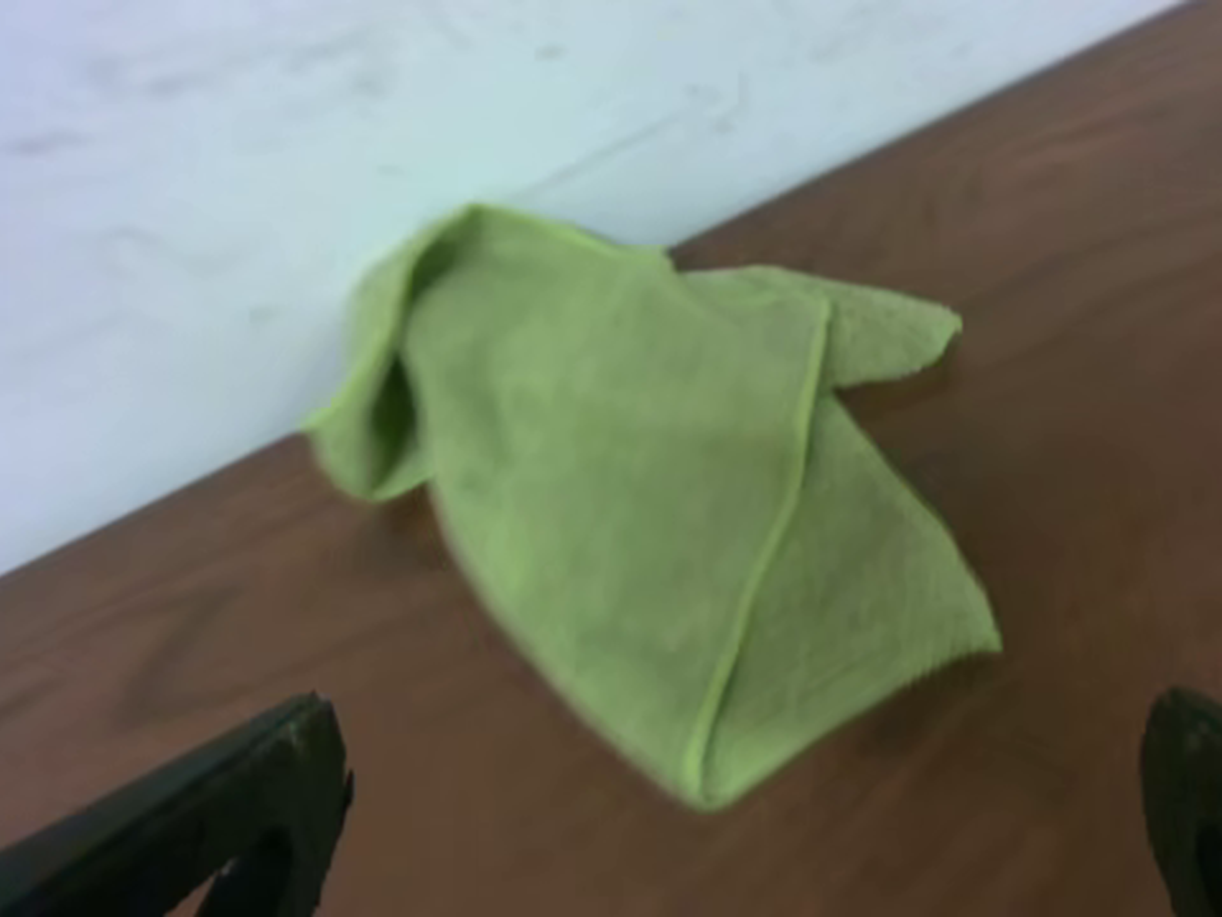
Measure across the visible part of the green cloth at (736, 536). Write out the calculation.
Physical size ≈ 22.8 cm
Edges: (314, 446), (979, 589)
Apparent size = √((979 - 314)² + (589 - 446)²) = 680 px
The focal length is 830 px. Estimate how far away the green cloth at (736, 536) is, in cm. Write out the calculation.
Distance from the camera = focal length × physical size / apparent size = 830 × 22.8 / 680 = 27.8 cm
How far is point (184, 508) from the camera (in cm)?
33.3
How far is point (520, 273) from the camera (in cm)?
32.6
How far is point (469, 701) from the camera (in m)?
0.259
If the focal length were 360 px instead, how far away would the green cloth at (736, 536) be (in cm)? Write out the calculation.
Distance from the camera = focal length × physical size / apparent size = 360 × 22.8 / 680 = 12.1 cm
